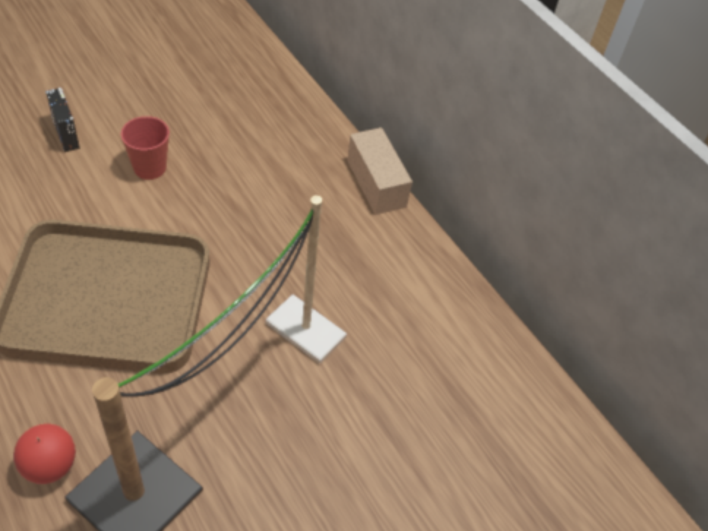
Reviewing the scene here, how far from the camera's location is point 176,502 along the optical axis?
1120 mm

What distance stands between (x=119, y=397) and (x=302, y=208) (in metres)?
0.612

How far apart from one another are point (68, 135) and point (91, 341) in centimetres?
39.9

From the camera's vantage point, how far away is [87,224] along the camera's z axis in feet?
4.468

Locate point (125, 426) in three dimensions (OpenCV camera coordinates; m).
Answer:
(-0.256, 0.180, 0.968)

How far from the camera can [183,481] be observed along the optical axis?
3.731ft

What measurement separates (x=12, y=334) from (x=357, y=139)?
0.634 m

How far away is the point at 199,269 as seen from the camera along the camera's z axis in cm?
136.2

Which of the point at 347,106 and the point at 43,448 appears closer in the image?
the point at 43,448

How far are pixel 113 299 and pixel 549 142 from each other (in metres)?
0.680

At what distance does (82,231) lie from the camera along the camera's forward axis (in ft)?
4.501

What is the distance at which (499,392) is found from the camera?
1.279 m

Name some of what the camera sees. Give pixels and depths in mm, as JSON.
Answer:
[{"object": "tray", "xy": [101, 296], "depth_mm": 1316}, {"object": "cup", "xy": [147, 136], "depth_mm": 1469}, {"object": "box", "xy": [63, 119], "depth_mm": 1441}]

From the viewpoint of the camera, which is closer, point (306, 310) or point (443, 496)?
point (443, 496)

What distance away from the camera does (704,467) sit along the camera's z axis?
118.9 cm

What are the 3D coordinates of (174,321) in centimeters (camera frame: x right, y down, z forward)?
(-26.9, 8.3, 130.0)

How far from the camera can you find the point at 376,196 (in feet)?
4.714

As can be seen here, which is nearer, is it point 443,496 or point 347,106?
point 443,496
